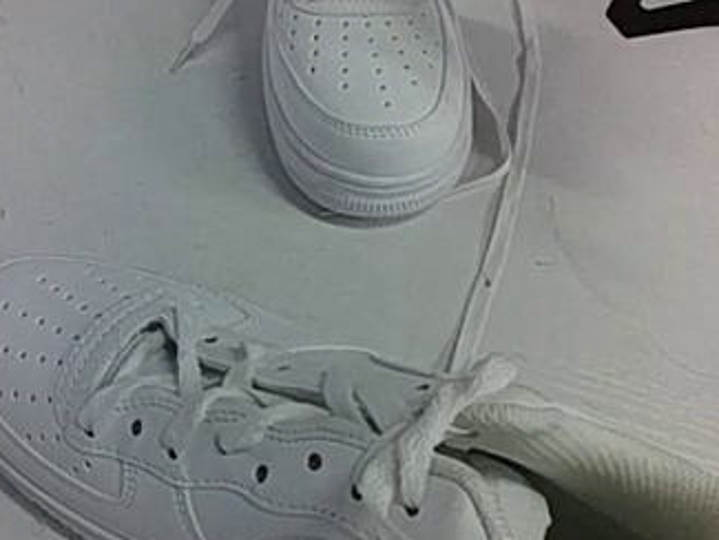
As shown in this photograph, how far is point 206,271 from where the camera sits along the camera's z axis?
0.989ft

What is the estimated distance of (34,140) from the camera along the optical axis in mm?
332

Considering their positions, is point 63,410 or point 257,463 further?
point 63,410

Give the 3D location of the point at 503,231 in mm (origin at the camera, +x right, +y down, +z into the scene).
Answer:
(63, -17, 328)

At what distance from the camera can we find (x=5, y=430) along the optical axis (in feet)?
0.677

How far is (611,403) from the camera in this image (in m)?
0.287

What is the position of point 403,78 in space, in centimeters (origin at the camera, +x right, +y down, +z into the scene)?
(1.8, -7.7, 29.8)

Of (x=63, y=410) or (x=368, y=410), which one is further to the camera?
(x=63, y=410)

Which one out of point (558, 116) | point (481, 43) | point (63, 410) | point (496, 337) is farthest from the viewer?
point (481, 43)

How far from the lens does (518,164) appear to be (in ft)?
1.151

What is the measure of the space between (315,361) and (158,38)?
251mm

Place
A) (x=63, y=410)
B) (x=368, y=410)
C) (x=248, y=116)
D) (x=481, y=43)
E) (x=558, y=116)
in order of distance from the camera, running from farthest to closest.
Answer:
(x=481, y=43)
(x=558, y=116)
(x=248, y=116)
(x=63, y=410)
(x=368, y=410)

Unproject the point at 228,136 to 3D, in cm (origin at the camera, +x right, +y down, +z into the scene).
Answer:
(-6.0, -6.2, 34.3)

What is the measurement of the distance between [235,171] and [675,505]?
23.1cm

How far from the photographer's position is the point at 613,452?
0.178 metres

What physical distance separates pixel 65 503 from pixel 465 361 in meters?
0.158

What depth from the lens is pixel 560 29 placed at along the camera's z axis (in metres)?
0.415

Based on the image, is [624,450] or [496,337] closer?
[624,450]

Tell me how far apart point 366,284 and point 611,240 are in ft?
0.386

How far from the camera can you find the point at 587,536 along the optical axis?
0.216m

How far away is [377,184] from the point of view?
300 mm

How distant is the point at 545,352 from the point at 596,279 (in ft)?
0.152

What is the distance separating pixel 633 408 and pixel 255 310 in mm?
156
